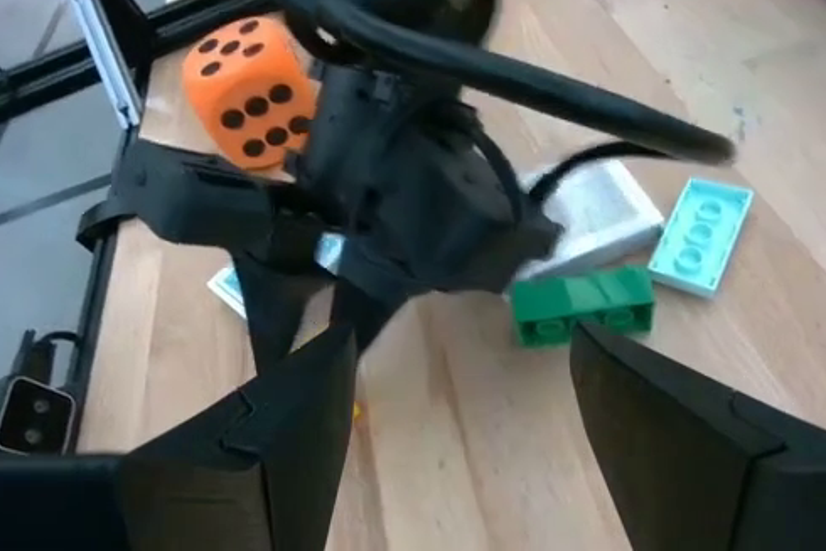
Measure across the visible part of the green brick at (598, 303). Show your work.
Physical size ~ 6.3 cm
Endpoints: (515, 316), (653, 296)
Size in pixels = sqrt((653 - 515)**2 + (316 - 296)**2) = 139 px
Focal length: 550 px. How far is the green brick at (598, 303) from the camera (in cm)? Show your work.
Distance from the camera = focal length * physical size / size in pixels = 550 * 6.3 / 139 = 24.9 cm
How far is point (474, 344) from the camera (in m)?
0.290
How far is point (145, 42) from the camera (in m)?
0.575
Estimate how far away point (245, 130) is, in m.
0.390
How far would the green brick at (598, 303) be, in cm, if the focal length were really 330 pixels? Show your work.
Distance from the camera = focal length * physical size / size in pixels = 330 * 6.3 / 139 = 15.0 cm
